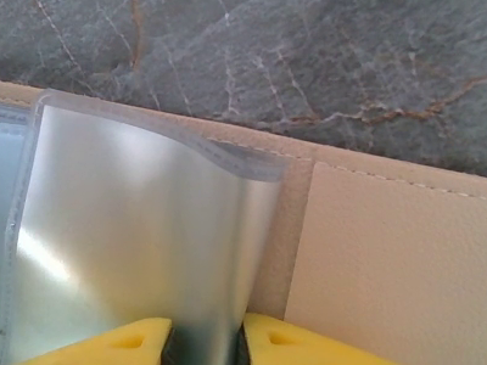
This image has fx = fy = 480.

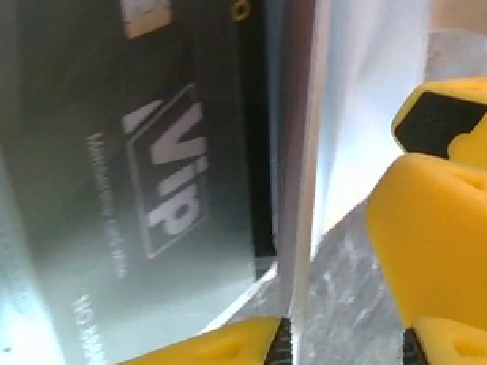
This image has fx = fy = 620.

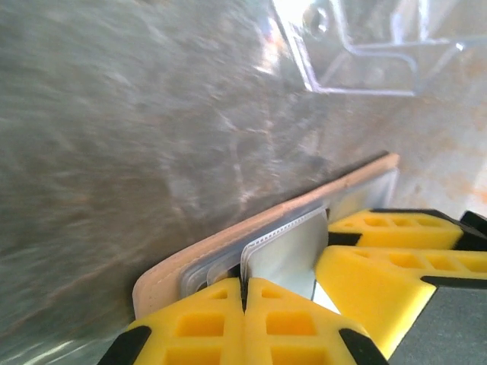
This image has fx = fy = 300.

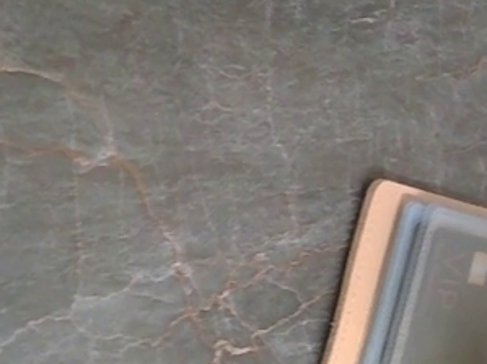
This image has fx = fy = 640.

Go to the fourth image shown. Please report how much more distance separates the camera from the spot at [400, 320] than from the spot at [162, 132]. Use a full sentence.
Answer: Measured from the camera, the spot at [400, 320] sits behind the spot at [162, 132] by 3.7 cm.
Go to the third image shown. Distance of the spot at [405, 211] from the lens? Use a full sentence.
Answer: The z-distance from the camera to the spot at [405, 211] is 15.1 cm.
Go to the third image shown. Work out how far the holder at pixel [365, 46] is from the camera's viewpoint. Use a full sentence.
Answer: Measured from the camera, the holder at pixel [365, 46] is 11.2 cm away.
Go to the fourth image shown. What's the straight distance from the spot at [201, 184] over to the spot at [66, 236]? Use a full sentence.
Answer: The vector from the spot at [201, 184] to the spot at [66, 236] has a length of 3.9 cm.
